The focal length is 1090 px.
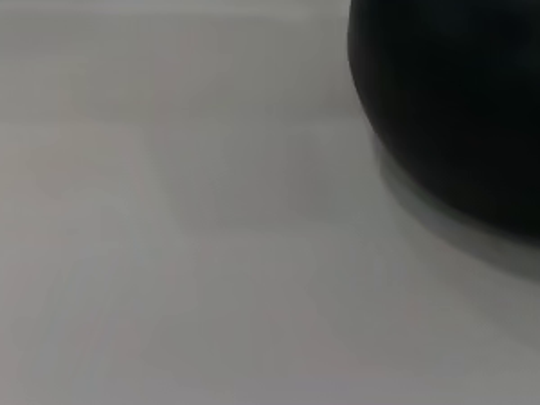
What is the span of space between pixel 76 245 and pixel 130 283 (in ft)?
0.069

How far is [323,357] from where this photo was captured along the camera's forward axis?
0.266 m

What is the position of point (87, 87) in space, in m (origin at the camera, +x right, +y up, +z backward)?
(-0.058, 0.036, -0.355)

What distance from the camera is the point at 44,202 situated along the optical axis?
30.9 cm

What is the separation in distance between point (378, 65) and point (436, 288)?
0.204ft

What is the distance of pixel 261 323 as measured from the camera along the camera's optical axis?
0.275m

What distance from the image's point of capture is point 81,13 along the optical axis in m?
0.392

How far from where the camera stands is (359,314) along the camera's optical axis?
0.278 metres

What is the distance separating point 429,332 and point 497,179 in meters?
0.043

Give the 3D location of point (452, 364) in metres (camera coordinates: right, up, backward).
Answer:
(0.045, -0.040, -0.266)

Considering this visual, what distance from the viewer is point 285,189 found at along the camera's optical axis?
12.50 inches

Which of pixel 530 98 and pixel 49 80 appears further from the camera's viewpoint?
pixel 49 80

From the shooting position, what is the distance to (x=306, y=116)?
1.142 ft

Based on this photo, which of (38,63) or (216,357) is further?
(38,63)

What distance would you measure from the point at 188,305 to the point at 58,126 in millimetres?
87

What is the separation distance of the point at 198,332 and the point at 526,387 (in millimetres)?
82

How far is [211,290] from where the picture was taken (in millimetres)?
283

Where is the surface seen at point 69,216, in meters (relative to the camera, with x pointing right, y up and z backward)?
(-0.055, -0.004, -0.304)

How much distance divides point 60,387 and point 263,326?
2.01 inches

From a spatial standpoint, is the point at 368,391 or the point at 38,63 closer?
the point at 368,391

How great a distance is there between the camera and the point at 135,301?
27.9cm
